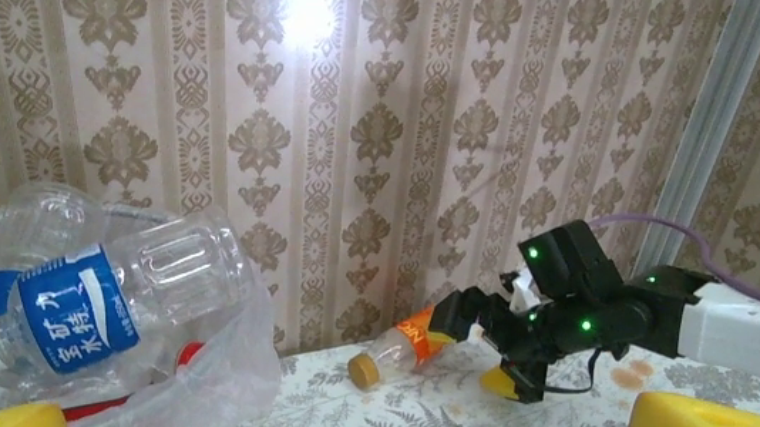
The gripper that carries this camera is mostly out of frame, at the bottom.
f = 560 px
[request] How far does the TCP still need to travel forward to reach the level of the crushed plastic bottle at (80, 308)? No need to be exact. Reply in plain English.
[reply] 17 centimeters or so.
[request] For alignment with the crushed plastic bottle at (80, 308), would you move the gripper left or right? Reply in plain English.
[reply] The crushed plastic bottle at (80, 308)? left.
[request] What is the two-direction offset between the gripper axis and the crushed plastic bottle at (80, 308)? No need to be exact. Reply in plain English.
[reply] It's 14 centimeters to the left and 9 centimeters down in the gripper's frame.
